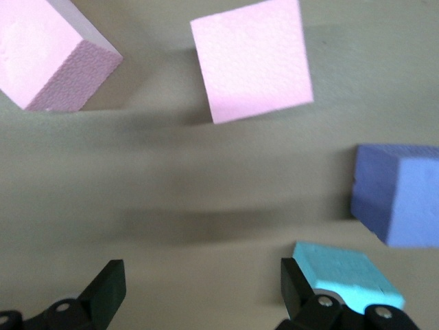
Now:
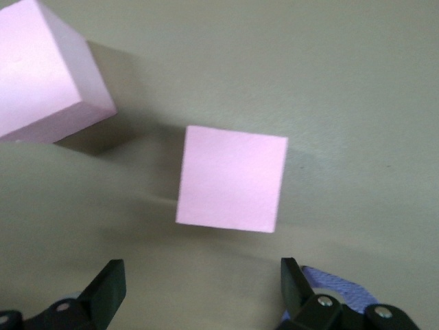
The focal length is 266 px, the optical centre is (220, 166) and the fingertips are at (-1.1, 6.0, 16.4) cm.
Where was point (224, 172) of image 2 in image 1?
[242, 56]
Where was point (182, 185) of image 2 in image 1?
[206, 84]
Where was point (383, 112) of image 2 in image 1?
out of view
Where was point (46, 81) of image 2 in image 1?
[45, 31]
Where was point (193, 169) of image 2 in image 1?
[211, 64]
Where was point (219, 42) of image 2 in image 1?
out of view
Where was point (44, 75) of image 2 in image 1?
[41, 26]
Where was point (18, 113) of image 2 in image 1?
[35, 73]
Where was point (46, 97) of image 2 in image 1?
[52, 48]
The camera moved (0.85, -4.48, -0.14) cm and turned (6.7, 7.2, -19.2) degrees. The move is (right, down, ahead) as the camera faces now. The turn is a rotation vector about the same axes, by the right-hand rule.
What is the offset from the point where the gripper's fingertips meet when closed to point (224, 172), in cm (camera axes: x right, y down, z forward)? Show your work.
Match in image 1: (242, 56)
Lens distortion: small
Without the rotation = (242, 56) rotated by (-6.7, -7.2, 19.2) degrees = (237, 98)
Shift in y = 98 − 172 = -74 px
Pixels from centre = 98 − 166 = -68 px
Depth = (focal length × move down − pixels from centre × move ahead) / shift = (266 × (-4.48) − (-68) × (-0.14)) / (-74) = (-1191.68 − 9.52) / (-74) = -1201.2 / (-74) = 16.2 cm
Right of the camera = (x − centre x) × depth / focal length = (224 − 220) × 16.2 / 266 = 0.2 cm
Down from the camera = (y − centre y) × depth / focal length = (172 − 166) × 16.2 / 266 = 0.4 cm
From the fingertips = (right, down, depth) − fingertips = (0.2, 0.4, 16.2) − (-1.1, 6.0, 16.4) = (1.3, -5.6, -0.2) cm
Between the fingers? no
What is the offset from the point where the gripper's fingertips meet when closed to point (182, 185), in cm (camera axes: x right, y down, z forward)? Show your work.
Match in image 1: (206, 84)
Lens distortion: small
Without the rotation = (206, 84) rotated by (-6.7, -7.2, 19.2) degrees = (196, 110)
Shift in y = 110 − 185 = -75 px
Pixels from centre = 110 − 166 = -56 px
Depth = (focal length × move down − pixels from centre × move ahead) / shift = (266 × (-4.48) − (-56) × (-0.14)) / (-75) = (-1191.68 − 7.84) / (-75) = -1199.52 / (-75) = 16.0 cm
Right of the camera = (x − centre x) × depth / focal length = (182 − 220) × 16.0 / 266 = -2.3 cm
Down from the camera = (y − centre y) × depth / focal length = (185 − 166) × 16.0 / 266 = 1.1 cm
From the fingertips = (right, down, depth) − fingertips = (-2.3, 1.1, 16.0) − (-1.1, 6.0, 16.4) = (-1.2, -4.9, -0.4) cm
Between the fingers? no
